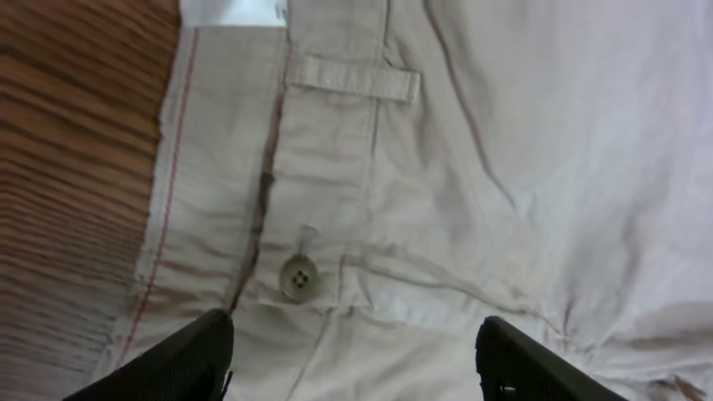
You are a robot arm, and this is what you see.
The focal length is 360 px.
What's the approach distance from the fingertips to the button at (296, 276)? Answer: 0.063 m
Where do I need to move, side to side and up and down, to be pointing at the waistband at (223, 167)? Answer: left: 0.055 m, up: 0.019 m
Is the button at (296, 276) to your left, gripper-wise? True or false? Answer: true
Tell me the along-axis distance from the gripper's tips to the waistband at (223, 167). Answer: 0.069 m
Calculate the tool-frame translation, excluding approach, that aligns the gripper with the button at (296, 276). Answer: left: 0.027 m, down: 0.032 m
